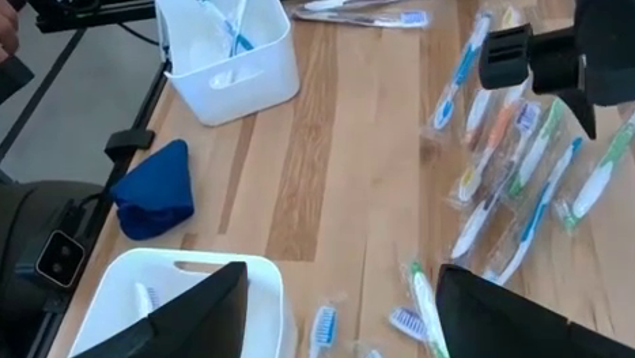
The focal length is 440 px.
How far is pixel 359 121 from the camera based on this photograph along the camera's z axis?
46.7 centimetres

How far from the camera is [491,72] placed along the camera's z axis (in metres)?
0.327

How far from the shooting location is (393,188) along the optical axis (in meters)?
0.409

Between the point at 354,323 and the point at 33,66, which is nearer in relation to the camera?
the point at 354,323

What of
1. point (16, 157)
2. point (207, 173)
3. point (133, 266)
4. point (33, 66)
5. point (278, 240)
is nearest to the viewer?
point (133, 266)

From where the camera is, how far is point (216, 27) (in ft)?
1.821

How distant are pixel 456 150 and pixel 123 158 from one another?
36.8cm

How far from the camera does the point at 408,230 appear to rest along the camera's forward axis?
0.380 meters

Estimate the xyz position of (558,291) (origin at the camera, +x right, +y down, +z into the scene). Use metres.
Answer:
(0.177, 0.083, 0.326)

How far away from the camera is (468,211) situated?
380 mm

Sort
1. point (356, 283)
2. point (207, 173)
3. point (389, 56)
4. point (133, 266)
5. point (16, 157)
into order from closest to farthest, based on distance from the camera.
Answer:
point (133, 266) < point (356, 283) < point (207, 173) < point (389, 56) < point (16, 157)

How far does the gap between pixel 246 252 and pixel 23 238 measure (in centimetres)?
51.1

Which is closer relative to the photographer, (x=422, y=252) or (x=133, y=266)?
(x=133, y=266)

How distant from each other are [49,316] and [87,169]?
59.86 inches

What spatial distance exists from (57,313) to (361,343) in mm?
284

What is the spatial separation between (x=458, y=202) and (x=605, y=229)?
0.111m

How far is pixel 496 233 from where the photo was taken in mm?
361

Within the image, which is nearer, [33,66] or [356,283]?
[356,283]

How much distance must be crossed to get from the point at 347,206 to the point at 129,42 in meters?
2.228

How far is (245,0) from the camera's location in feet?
1.797

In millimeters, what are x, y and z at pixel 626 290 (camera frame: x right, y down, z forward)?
(221, 80, 317)

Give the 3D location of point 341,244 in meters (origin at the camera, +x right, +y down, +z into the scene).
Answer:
(0.021, 0.057, 0.385)

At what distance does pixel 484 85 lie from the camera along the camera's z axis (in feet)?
1.099
